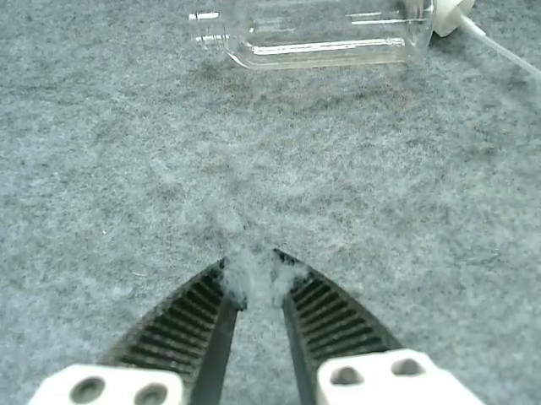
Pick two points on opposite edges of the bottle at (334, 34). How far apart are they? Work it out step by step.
Actual span: about 13.0 cm
Edges: (192, 34), (431, 34)
Span in pixels = 431 - 192 = 239 px
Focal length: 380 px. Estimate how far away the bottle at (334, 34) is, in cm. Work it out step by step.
Depth = focal length * actual span / span in pixels = 380 * 13.0 / 239 = 20.7 cm
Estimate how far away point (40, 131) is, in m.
0.194
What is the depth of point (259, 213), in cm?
17.4
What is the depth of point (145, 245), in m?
0.171
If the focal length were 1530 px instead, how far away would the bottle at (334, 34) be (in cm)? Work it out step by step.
Depth = focal length * actual span / span in pixels = 1530 * 13.0 / 239 = 83.2 cm
